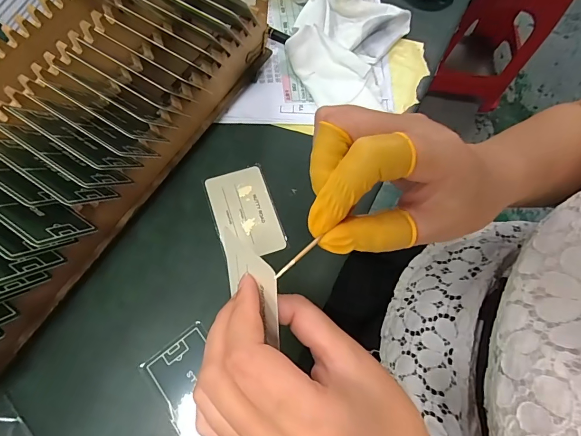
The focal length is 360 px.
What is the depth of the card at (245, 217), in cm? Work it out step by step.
Edge pixels: (233, 171), (259, 256)
Actual size ≈ 8.1 cm
Size in the image = √((259 - 233)² + (256 - 171)²) = 89 px
Distance from the camera = focal length · actual size / size in the image = 360 · 8.1 / 89 = 32.8 cm
